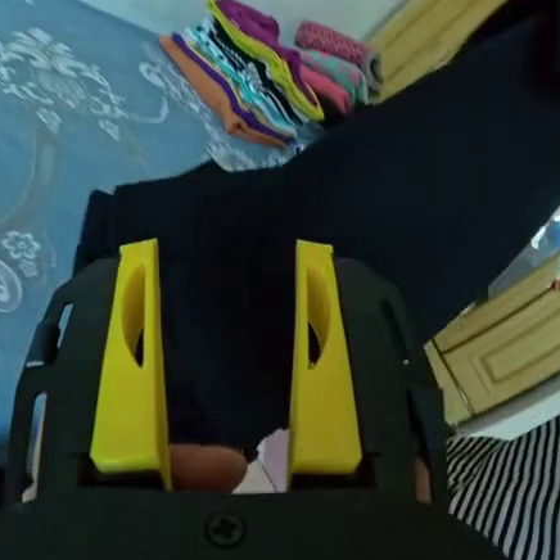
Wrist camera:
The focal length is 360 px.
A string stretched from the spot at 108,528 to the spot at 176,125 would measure eighty-five centimetres.
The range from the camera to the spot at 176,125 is seventy-six centimetres.
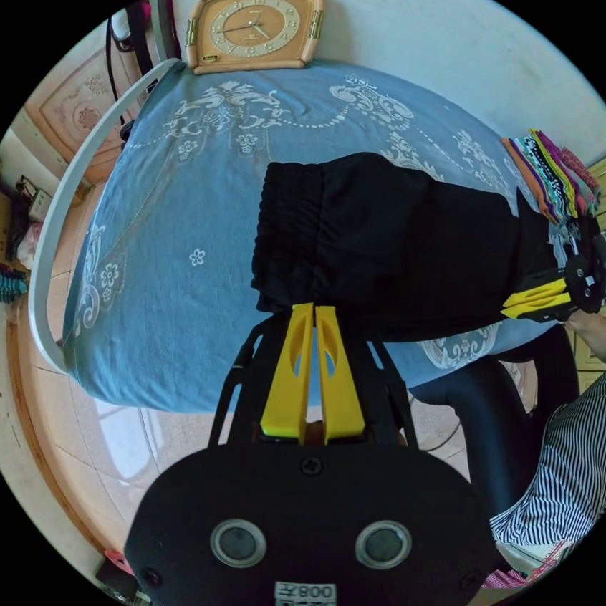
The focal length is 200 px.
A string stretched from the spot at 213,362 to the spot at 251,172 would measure twenty-nine centimetres.
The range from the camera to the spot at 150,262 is twenty-four centimetres.
